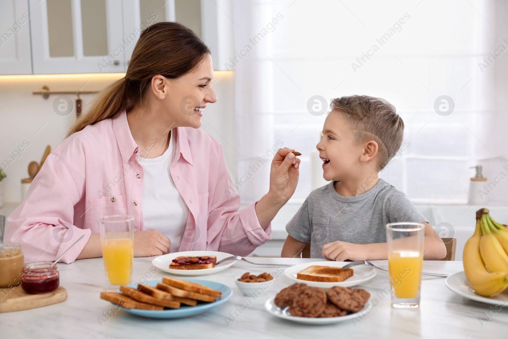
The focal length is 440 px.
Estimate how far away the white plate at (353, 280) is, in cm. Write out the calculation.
Endpoints: (285, 274), (376, 274)
Real span ≈ 20.2 cm
Span in the image = 376 − 285 = 91 px
Depth = focal length × real span ÷ span in the image = 440 × 20.2 ÷ 91 = 97.7 cm
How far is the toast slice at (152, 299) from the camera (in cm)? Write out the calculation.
Endpoints: (119, 289), (179, 307)
Real span ≈ 10.9 cm
Span in the image = √((179 − 119)² + (307 − 289)²) = 63 px
Depth = focal length × real span ÷ span in the image = 440 × 10.9 ÷ 63 = 76.1 cm
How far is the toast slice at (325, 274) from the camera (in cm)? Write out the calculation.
Endpoints: (298, 272), (352, 275)
Real span ≈ 11.7 cm
Span in the image = √((352 − 298)² + (275 − 272)²) = 54 px
Depth = focal length × real span ÷ span in the image = 440 × 11.7 ÷ 54 = 95.3 cm
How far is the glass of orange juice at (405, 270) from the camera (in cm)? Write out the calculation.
Endpoints: (405, 222), (405, 308)
Real span ≈ 15.9 cm
Span in the image = 308 − 222 = 86 px
Depth = focal length × real span ÷ span in the image = 440 × 15.9 ÷ 86 = 81.3 cm
